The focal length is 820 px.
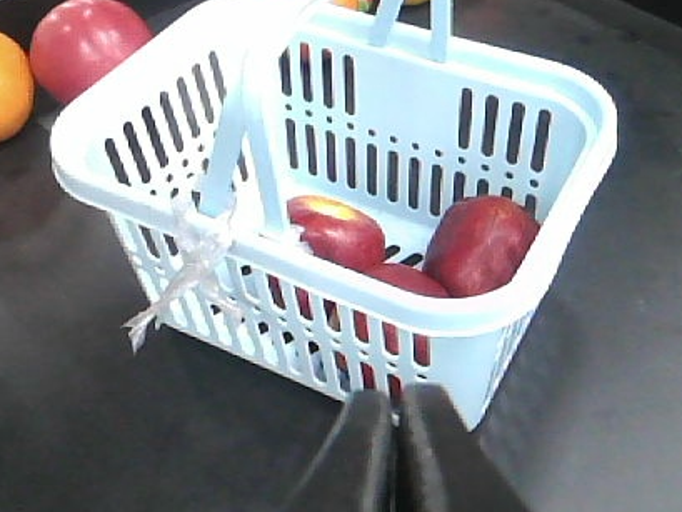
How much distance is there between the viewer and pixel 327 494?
8.6 cm

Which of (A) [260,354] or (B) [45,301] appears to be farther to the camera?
(B) [45,301]

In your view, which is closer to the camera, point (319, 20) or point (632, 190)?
point (319, 20)

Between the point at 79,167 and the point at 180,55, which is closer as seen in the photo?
the point at 79,167

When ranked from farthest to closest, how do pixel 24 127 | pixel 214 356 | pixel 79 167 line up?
1. pixel 24 127
2. pixel 214 356
3. pixel 79 167

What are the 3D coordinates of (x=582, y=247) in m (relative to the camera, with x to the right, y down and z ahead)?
(0.168, -0.006, 0.563)

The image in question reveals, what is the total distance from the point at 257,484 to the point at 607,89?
442 millimetres

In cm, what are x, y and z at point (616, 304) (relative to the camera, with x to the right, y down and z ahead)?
(18.0, 3.2, 52.8)

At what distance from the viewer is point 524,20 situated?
0.76m

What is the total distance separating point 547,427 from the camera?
18.57 inches

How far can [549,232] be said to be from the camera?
0.38 meters

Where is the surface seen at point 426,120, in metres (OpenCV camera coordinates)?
(0.053, -0.085, 0.511)

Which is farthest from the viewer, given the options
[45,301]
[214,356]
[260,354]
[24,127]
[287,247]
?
[24,127]

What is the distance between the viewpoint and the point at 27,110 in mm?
658

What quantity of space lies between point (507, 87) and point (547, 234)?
0.12 meters

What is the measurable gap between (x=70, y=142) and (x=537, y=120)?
25.7 cm

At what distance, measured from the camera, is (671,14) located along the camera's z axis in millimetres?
743

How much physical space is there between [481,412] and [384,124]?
195 mm

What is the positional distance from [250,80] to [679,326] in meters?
0.33

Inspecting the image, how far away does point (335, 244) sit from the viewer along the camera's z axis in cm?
46.6

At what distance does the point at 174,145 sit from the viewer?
20.47 inches

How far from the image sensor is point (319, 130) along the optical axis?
0.56 m

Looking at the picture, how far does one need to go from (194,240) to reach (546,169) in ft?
0.72
